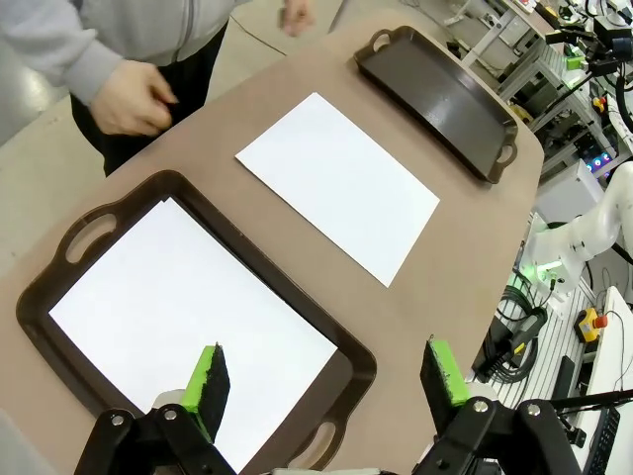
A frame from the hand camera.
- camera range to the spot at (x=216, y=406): 114 mm
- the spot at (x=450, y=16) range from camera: 2883 mm
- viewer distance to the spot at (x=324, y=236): 510 mm
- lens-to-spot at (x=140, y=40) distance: 443 mm
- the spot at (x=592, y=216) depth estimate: 688 mm
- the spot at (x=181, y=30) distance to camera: 473 mm
